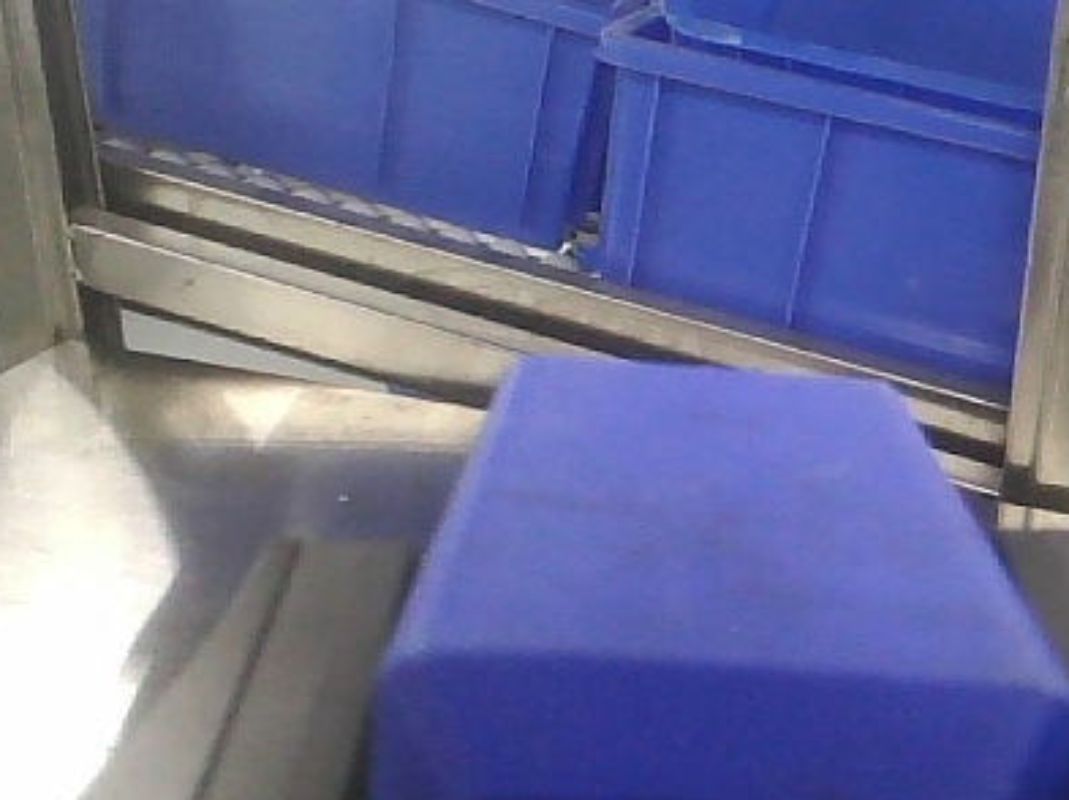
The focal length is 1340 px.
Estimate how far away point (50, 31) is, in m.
0.764
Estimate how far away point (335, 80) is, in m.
0.847
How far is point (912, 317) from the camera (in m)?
0.750
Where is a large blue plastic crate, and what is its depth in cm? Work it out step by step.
Pixel: (724, 697)
Endpoints: (387, 658), (1056, 658)
Size in pixels = 1056 - 387 = 669 px
Real size ≈ 3.8 cm
Depth = focal length · real size / size in pixels = 1340 · 3.8 / 669 = 7.6 cm
